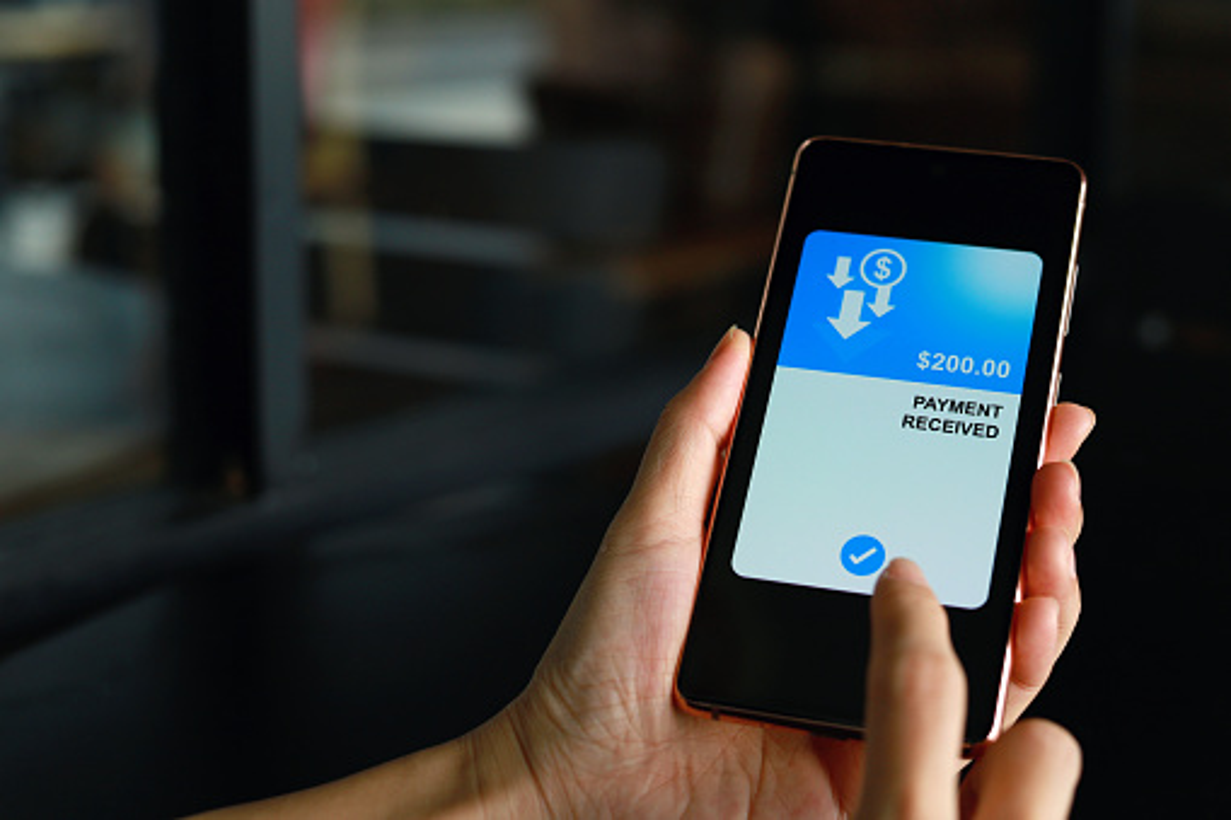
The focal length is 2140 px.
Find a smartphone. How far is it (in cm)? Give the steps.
Position in the image: (886, 424)
Opposite edges: (789, 724), (973, 153)
Apparent size = √((973 - 789)² + (724 - 153)²) = 600 px
Actual size ≈ 15.0 cm
Distance from the camera = focal length × actual size / apparent size = 2140 × 15.0 / 600 = 53.5 cm
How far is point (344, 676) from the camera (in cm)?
59.7
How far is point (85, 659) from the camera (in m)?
0.61
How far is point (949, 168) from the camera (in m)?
0.56
